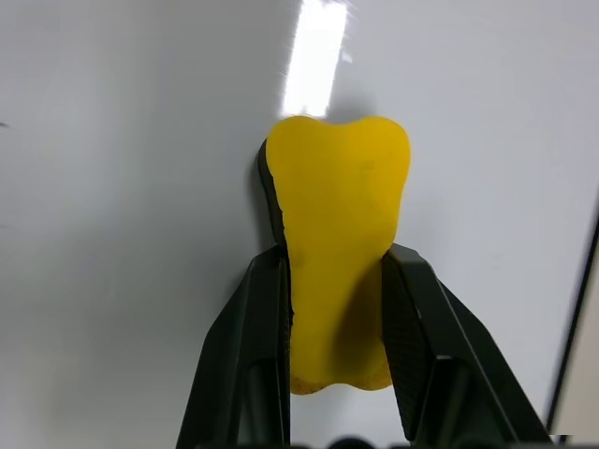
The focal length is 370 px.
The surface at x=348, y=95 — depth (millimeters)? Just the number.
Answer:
104
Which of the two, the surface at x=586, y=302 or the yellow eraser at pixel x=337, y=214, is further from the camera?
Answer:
surface at x=586, y=302
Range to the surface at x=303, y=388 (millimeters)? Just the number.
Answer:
92
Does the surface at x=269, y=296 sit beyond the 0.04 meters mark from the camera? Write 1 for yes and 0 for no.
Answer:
1
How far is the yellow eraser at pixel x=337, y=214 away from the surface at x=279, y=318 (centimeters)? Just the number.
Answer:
2.9
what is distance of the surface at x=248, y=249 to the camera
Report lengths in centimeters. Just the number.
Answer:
10.3
